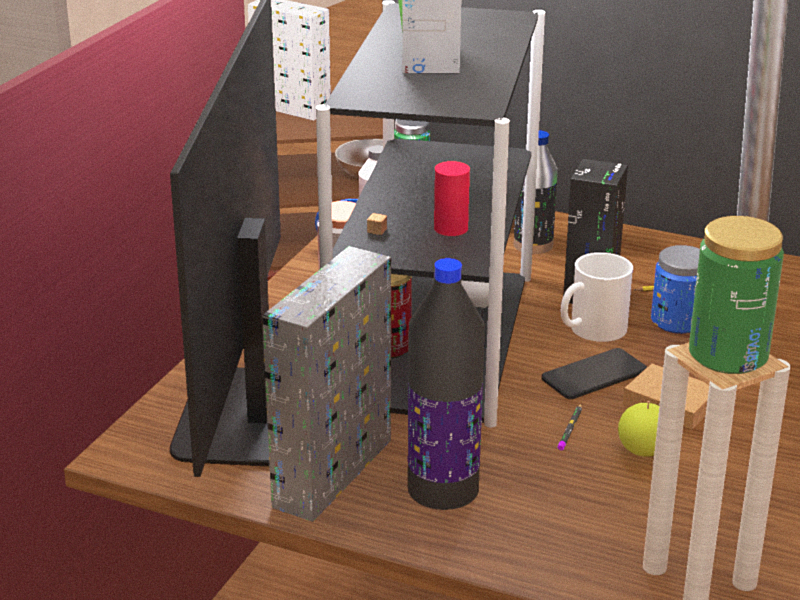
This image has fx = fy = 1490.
The estimated depth of the cube near x=377, y=224 from the camera is 2.0 metres.
Between the box near x=594, y=213 and the jar near x=736, y=294, the one closer to the camera is the jar.
The phone near x=593, y=373 sits 2.1 metres from the camera.
From the viewpoint of this photo, the spot at x=693, y=236 is 2.5 metres away.
